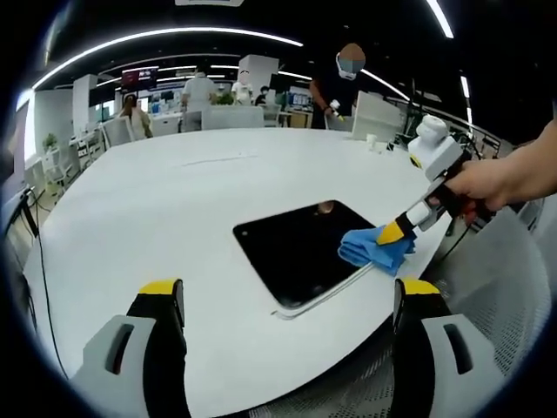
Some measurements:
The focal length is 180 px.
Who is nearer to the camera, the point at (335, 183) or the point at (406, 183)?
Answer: point at (335, 183)
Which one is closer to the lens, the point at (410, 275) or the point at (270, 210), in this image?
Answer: point at (410, 275)
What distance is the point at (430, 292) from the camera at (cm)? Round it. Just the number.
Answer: 7
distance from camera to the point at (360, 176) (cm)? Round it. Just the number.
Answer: 58
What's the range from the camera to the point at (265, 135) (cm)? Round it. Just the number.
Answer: 103
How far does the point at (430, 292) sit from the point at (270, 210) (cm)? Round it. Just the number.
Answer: 31
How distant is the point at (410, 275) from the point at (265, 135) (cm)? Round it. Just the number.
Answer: 101
